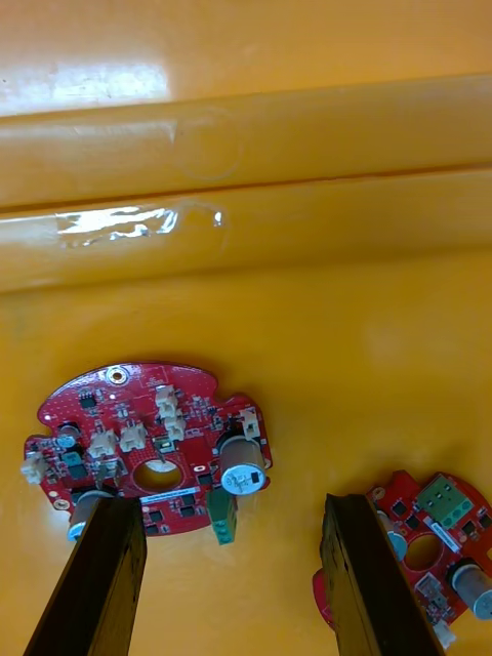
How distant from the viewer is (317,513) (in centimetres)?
18.0

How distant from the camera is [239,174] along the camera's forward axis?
0.074m

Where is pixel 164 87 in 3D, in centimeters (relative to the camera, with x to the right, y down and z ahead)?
(-2.3, -7.3, 12.6)

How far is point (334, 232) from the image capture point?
0.079 meters

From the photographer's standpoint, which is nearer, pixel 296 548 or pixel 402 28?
pixel 402 28

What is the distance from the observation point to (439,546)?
18.6 cm

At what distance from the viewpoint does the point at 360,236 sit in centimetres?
7.9

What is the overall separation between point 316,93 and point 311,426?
0.421ft

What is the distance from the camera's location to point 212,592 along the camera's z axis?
19.2 centimetres

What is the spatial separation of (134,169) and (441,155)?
5.7 cm

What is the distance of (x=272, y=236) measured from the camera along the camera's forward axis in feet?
0.257

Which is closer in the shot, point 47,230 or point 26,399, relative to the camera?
point 47,230

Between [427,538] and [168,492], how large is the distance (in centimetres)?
12.2

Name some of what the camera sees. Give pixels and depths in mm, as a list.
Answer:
- board [154, 446]: 154 mm

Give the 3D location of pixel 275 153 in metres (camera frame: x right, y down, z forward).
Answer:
(0.007, -0.030, 0.074)

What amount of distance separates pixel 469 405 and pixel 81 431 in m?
0.156

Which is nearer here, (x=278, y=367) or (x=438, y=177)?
(x=438, y=177)

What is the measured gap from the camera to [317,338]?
0.154m
